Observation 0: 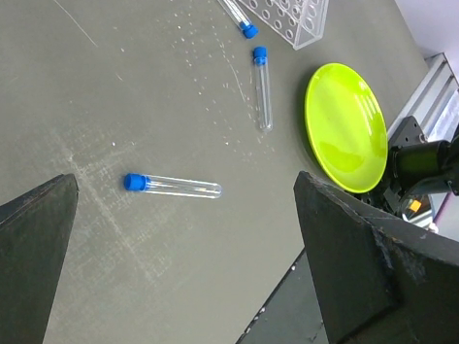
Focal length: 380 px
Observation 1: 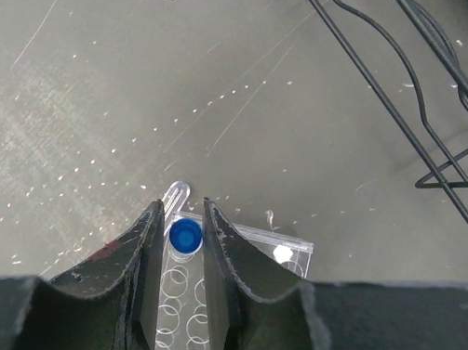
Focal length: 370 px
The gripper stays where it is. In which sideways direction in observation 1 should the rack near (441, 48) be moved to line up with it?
Left.

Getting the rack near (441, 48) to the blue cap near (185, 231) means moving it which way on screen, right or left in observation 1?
Left.

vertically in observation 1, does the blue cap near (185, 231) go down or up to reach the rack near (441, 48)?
Up.

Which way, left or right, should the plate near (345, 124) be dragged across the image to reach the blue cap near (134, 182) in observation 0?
Left.

